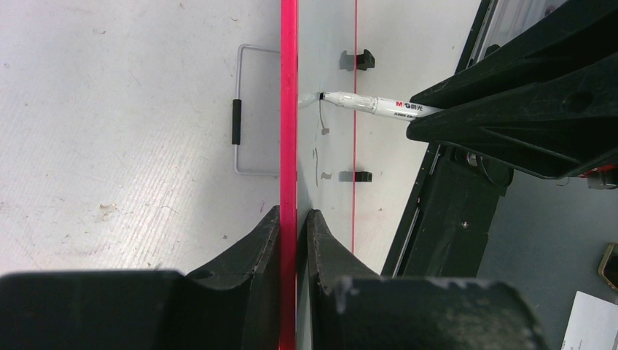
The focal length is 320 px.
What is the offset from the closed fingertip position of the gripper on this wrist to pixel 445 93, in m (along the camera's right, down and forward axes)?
(0.077, -0.061, 0.014)

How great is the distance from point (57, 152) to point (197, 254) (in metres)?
0.179

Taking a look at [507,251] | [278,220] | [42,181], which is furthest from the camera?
[507,251]

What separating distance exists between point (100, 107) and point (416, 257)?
0.445 meters

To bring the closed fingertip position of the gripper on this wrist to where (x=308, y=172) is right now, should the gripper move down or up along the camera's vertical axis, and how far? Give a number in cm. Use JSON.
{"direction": "up", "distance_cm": 2.0}

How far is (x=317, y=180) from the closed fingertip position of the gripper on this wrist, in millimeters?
27

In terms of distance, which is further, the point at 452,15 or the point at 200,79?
the point at 452,15

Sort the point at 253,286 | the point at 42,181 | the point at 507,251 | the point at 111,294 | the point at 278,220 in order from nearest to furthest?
the point at 111,294, the point at 253,286, the point at 278,220, the point at 42,181, the point at 507,251

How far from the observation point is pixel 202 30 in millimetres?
359

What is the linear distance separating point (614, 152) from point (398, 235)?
34.6 cm

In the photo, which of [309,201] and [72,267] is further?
[72,267]

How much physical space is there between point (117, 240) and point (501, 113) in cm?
36.6

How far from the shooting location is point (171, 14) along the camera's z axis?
34.8 cm

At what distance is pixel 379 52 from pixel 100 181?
37.9 centimetres

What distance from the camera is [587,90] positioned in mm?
112

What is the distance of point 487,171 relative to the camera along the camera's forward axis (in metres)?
0.491

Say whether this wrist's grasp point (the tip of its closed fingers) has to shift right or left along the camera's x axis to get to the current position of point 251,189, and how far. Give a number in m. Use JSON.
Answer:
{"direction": "left", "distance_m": 0.063}

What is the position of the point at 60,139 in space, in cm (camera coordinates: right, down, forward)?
(-25.3, -4.0, 31.9)

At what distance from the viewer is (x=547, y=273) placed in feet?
1.824

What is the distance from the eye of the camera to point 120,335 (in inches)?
1.18

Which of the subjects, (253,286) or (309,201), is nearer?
(253,286)

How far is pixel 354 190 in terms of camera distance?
16.71 inches

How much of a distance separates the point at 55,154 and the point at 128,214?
0.301 feet

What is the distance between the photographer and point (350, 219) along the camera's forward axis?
41.3cm

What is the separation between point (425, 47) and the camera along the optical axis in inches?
18.01

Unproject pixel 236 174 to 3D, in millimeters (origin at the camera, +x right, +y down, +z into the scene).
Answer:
(-85, -5, 377)

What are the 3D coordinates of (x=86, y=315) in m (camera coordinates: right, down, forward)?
(-0.022, 0.014, 0.031)
